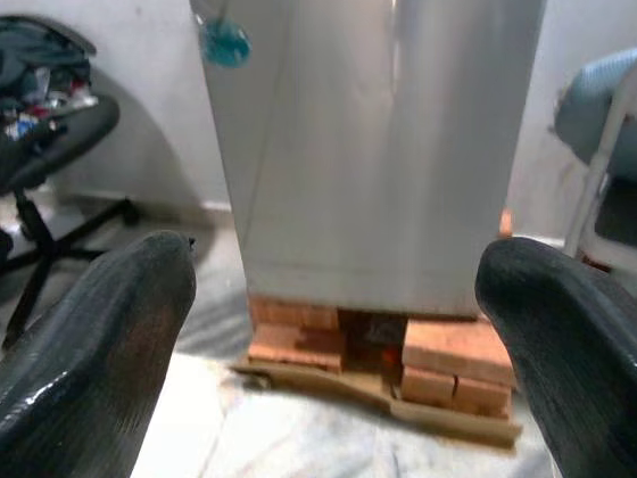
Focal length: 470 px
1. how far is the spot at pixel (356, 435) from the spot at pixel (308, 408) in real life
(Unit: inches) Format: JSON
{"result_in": 4.4}
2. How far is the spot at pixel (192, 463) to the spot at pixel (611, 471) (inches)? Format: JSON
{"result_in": 37.4}
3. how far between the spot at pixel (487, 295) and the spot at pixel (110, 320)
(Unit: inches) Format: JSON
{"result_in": 2.9}
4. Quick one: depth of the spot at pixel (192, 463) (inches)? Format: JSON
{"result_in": 34.7}
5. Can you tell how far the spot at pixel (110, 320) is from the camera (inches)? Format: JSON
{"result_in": 2.5}
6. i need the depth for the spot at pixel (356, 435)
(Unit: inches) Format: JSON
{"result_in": 35.6}
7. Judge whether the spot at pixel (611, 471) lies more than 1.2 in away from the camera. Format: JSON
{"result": true}
